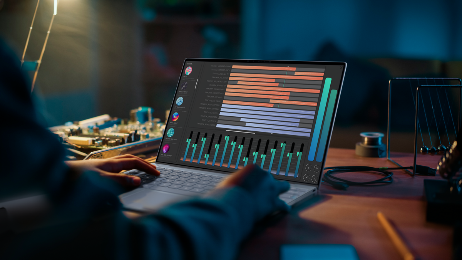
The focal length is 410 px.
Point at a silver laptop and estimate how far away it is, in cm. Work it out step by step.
Position in the image: (244, 128)
Opposite edges: (120, 197), (342, 82)
Apparent size = √((342 - 120)² + (197 - 82)²) = 250 px
True size ≈ 39.9 cm
Distance = focal length · true size / apparent size = 410 · 39.9 / 250 = 65.4 cm
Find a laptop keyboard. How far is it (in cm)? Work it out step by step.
Position in the image: (192, 182)
Opposite edges: (123, 172), (303, 193)
Apparent size = √((303 - 123)² + (193 - 172)²) = 181 px
True size ≈ 26.9 cm
Distance = focal length · true size / apparent size = 410 · 26.9 / 181 = 60.9 cm
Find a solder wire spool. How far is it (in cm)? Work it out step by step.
Position in the image: (371, 145)
Opposite edges: (356, 144), (386, 146)
Apparent size = √((386 - 356)² + (146 - 144)²) = 30 px
True size ≈ 5.8 cm
Distance = focal length · true size / apparent size = 410 · 5.8 / 30 = 79.3 cm
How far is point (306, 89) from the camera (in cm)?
64.3
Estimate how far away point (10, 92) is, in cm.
41.0
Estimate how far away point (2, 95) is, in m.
0.402
